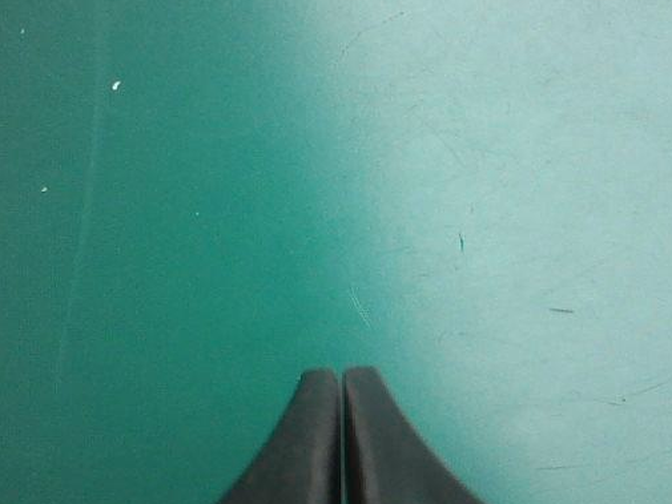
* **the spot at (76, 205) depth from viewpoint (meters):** 0.335
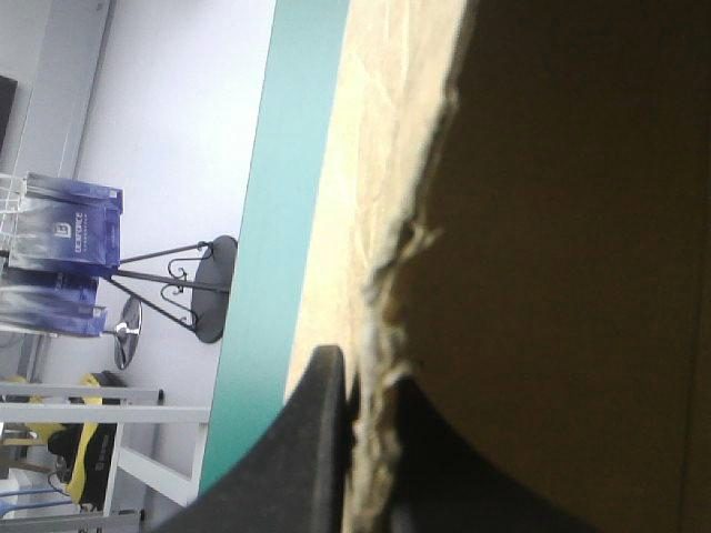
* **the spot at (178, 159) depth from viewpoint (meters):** 3.571
